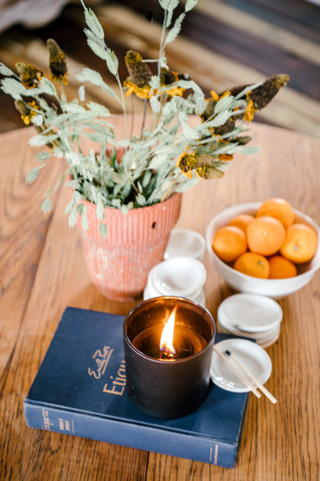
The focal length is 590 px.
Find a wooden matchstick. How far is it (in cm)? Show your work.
Pixel: (252, 378)
Endpoints: (226, 350), (275, 402)
Size in pixels = √((275 − 226)² + (402 − 350)²) = 71 px
Actual size ≈ 8.0 cm
Depth = focal length × actual size ÷ size in pixels = 590 × 8.0 ÷ 71 = 66.5 cm
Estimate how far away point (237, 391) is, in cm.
66.6
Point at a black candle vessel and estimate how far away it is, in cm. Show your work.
Pixel: (165, 363)
Endpoints: (165, 418), (170, 297)
Size in pixels = √((170 − 165)² + (418 − 297)²) = 121 px
Actual size ≈ 13.1 cm
Depth = focal length × actual size ÷ size in pixels = 590 × 13.1 ÷ 121 = 63.9 cm
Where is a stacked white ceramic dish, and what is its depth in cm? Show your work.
Pixel: (250, 318)
Endpoints: (218, 308), (279, 325)
Size in pixels = √((279 − 218)² + (325 − 308)²) = 63 px
Actual size ≈ 8.2 cm
Depth = focal length × actual size ÷ size in pixels = 590 × 8.2 ÷ 63 = 76.8 cm
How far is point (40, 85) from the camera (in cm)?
67.1
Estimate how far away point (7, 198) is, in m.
0.971
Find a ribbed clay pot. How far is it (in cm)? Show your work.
Pixel: (127, 246)
Endpoints: (95, 285), (175, 193)
Size in pixels = √((175 − 95)² + (285 − 193)²) = 122 px
Actual size ≈ 15.6 cm
Depth = focal length × actual size ÷ size in pixels = 590 × 15.6 ÷ 122 = 75.4 cm
